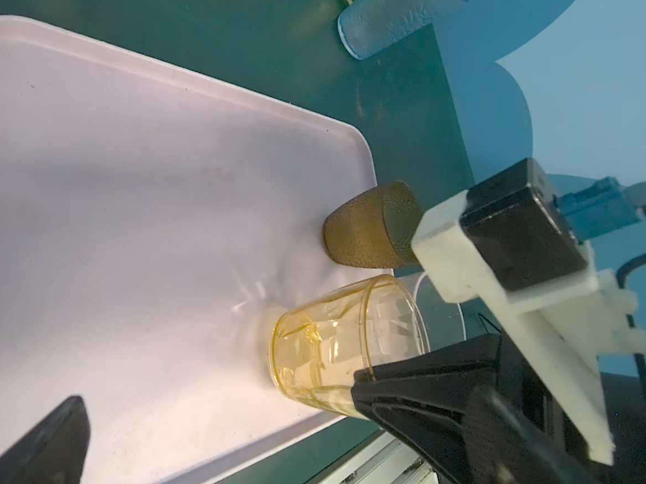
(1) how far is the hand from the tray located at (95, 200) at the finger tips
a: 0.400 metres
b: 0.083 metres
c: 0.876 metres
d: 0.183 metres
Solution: d: 0.183 metres
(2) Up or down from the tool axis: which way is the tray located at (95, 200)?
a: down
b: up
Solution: a: down
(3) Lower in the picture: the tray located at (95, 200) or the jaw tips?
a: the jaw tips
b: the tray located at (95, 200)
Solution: a: the jaw tips
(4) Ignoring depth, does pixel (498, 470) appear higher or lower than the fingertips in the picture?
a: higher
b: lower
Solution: b: lower
